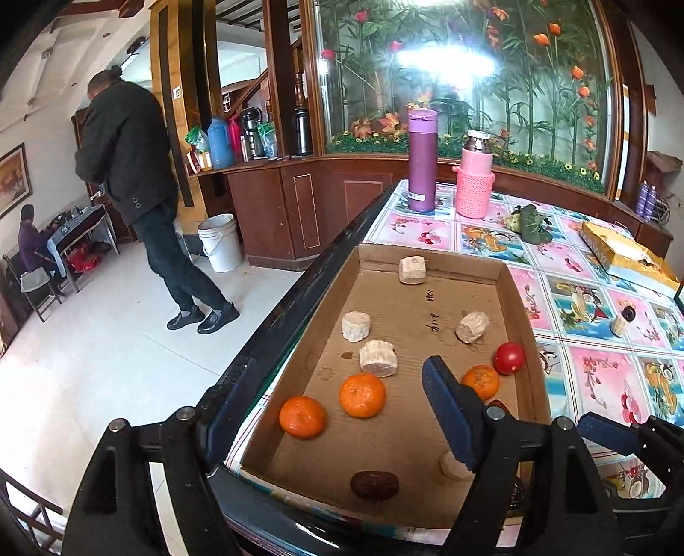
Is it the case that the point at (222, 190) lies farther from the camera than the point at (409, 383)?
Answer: yes
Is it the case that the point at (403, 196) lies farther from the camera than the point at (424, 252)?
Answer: yes
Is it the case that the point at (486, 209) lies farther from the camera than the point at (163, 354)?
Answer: no
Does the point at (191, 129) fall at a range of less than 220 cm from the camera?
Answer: yes
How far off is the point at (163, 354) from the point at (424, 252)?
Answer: roughly 150.4 cm
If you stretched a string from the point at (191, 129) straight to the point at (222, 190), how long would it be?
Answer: roughly 59.9 cm
